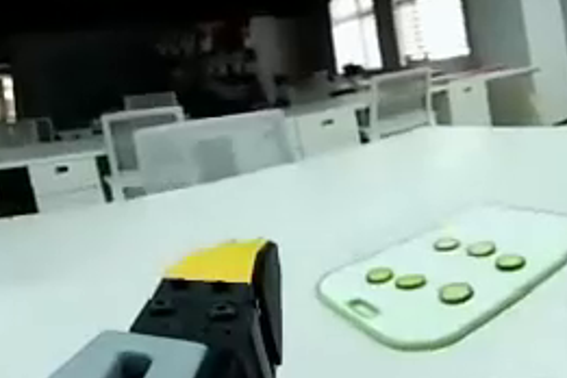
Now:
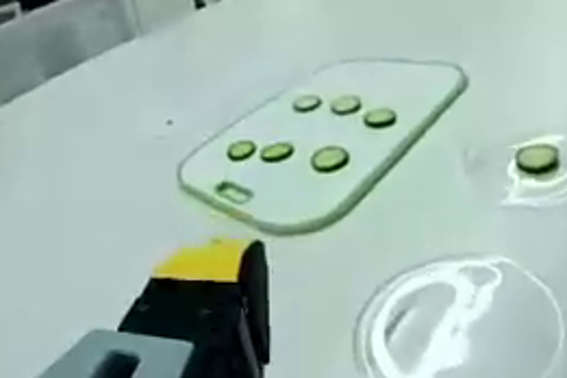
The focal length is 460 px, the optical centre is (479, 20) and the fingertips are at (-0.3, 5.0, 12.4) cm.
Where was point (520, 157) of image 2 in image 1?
out of view
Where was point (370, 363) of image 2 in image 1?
out of view
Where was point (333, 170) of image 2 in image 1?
[457, 303]
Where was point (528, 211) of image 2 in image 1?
out of view
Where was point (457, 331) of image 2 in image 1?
out of view
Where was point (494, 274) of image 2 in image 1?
out of view
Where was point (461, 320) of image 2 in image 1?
out of view
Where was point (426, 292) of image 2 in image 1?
out of view
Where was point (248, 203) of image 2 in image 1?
[375, 318]
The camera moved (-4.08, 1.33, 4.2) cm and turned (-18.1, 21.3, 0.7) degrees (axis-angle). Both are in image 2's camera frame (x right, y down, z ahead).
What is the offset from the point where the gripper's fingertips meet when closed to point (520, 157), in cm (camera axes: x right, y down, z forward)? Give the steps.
Same point in image 1: out of view, so can't triangulate
Estimated depth ~ 33.4 cm
Right of the camera ~ 3.1 cm
Down from the camera ~ 10.3 cm
Offset = (right, down, depth) - fingertips = (3.1, 10.3, 33.4) - (-0.3, 5.0, 12.4) = (3.4, 5.3, 21.0) cm
Between the fingers? no
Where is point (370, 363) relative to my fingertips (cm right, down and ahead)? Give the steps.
Same point in image 1: out of view, so can't triangulate
Estimated depth ~ 17.8 cm
Right of the camera ~ -5.4 cm
Down from the camera ~ 17.2 cm
Offset = (right, down, depth) - fingertips = (-5.4, 17.2, 17.8) - (-0.3, 5.0, 12.4) = (-5.1, 12.2, 5.4) cm
Between the fingers? no
